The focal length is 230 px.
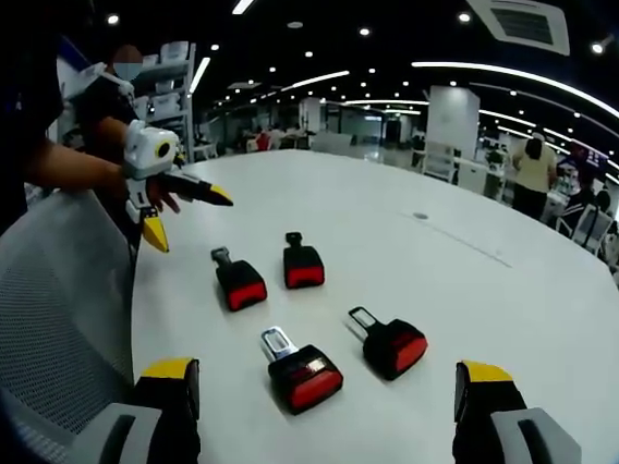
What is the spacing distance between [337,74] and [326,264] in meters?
6.158

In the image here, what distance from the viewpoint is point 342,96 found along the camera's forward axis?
5895mm

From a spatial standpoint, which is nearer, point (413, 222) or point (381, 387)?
point (381, 387)

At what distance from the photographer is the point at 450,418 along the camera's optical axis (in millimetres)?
122

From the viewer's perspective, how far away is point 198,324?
23.2cm

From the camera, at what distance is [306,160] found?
51.53 inches

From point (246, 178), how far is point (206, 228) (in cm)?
48.5

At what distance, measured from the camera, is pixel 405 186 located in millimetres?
836

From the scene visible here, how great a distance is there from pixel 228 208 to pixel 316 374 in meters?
0.508

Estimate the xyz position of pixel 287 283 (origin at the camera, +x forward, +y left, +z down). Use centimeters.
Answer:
(28.9, 2.9, 6.6)

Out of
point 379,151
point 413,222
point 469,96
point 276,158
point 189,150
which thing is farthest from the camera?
point 379,151

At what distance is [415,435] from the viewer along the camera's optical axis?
0.117 metres

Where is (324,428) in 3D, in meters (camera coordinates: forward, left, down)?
(0.133, -0.010, 0.153)

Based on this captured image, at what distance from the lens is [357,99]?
5.806m

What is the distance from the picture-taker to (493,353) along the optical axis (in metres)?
0.176

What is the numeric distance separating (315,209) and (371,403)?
459 millimetres

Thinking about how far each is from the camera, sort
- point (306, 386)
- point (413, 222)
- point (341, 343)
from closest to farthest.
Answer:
point (306, 386)
point (341, 343)
point (413, 222)

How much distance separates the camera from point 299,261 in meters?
0.298

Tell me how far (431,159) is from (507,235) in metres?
2.895

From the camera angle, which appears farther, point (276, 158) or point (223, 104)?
point (223, 104)

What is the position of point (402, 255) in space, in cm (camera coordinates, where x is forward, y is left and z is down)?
(37.3, -16.0, 3.8)

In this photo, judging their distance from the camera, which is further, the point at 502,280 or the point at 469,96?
the point at 469,96

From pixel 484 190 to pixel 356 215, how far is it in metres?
3.134
